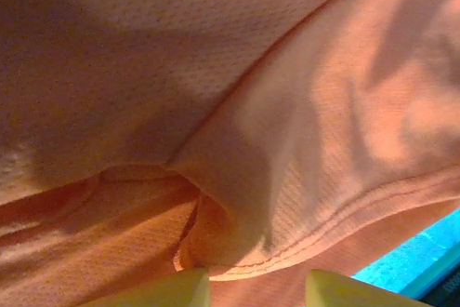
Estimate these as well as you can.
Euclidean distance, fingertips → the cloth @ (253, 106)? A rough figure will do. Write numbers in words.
Five centimetres
